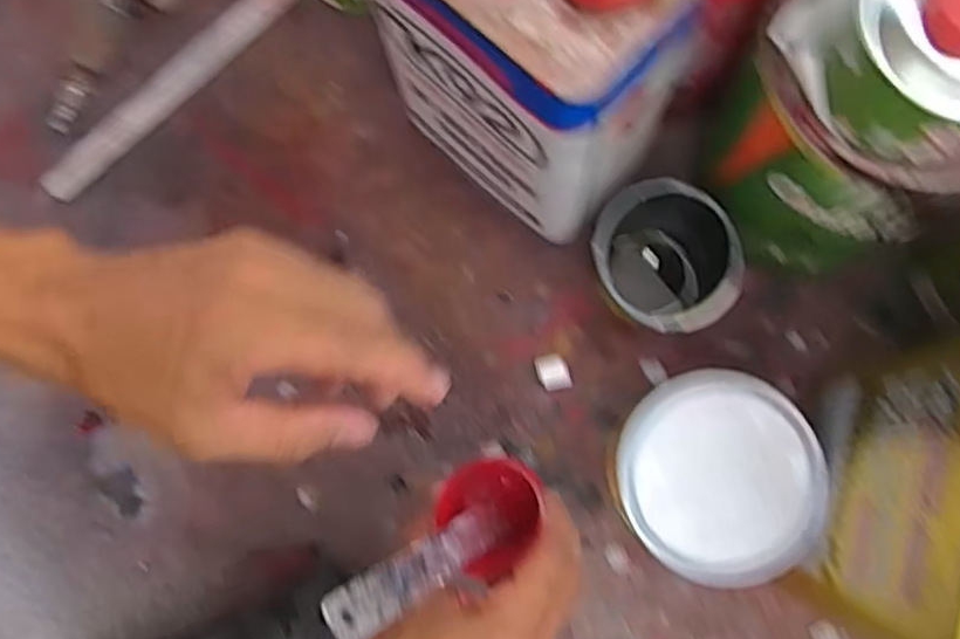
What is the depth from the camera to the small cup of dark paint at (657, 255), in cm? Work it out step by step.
Edges: (667, 177), (667, 334)
Physical span parallel to the image plane ≈ 11.1 cm
Span in the image = 334 − 177 = 157 px
Focal length ≈ 750 px
Depth = focal length × physical span / span in the image = 750 × 11.1 / 157 = 53.0 cm
